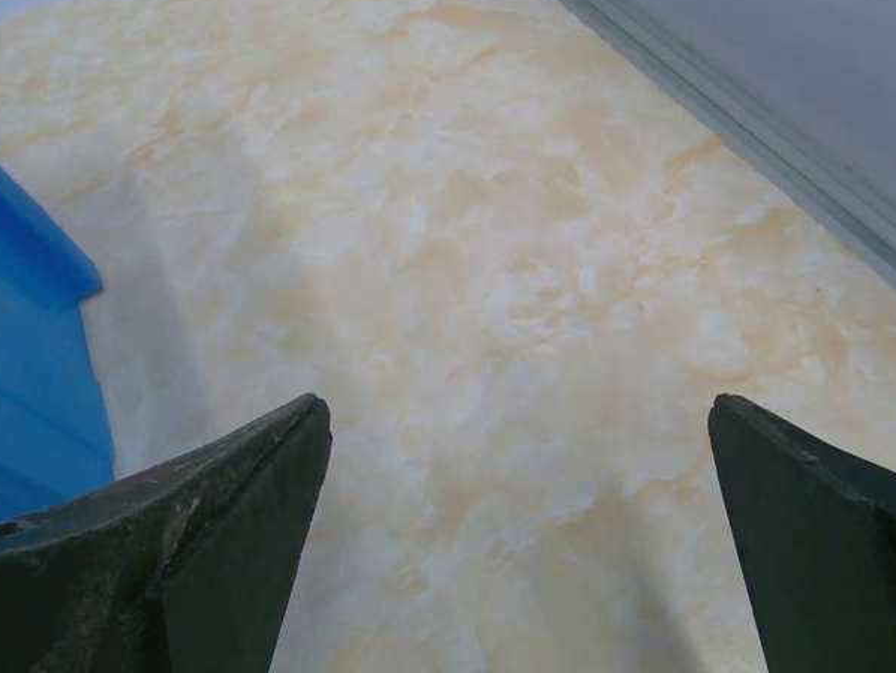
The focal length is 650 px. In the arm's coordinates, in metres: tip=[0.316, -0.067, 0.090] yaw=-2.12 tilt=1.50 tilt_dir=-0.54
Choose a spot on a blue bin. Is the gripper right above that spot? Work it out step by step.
Blue bin: pixel (9, 447)
Spot straight below the gripper: (546, 520)
Gap right in the picture ≈ -0.134 m
Gap up in the picture ≈ -0.001 m
Picture right, in the arm's axes = (cos(yaw), sin(yaw)) = (cos(-2.12), sin(-2.12)) = (-0.522, -0.853)
Picture up, in the arm's axes = (-sin(yaw), cos(yaw)) = (0.853, -0.522)
Move = gap right · picture right + gap up · picture up = -0.134 · (-0.522, -0.853) + (-0.001) · (0.853, -0.522) = (0.069, 0.115) m
New position = tip + move = (0.316, -0.067) + (0.069, 0.115) = (0.385, 0.048) m
Length of the move = √(0.069² + 0.115²) = 0.134 m
Lined up (within 0.02 m)? 0.134 ≥ 0.02, so no
